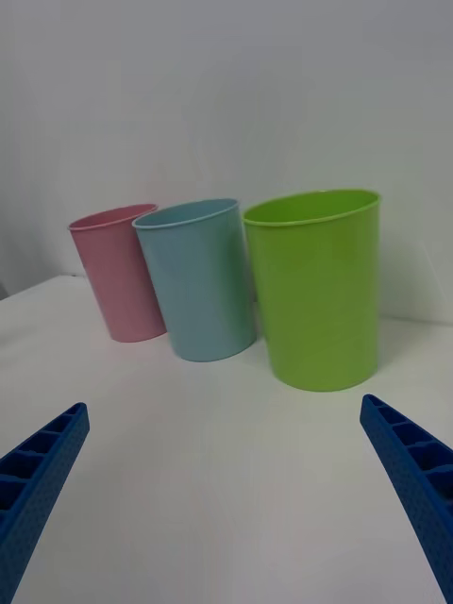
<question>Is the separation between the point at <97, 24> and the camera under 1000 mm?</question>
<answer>yes</answer>
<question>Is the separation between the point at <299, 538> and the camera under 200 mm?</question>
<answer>no</answer>
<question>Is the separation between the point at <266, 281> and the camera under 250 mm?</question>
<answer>no</answer>
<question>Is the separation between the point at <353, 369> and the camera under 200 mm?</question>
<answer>no</answer>
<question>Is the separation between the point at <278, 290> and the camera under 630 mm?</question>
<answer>yes</answer>
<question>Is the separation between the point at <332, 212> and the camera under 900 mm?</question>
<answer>yes</answer>
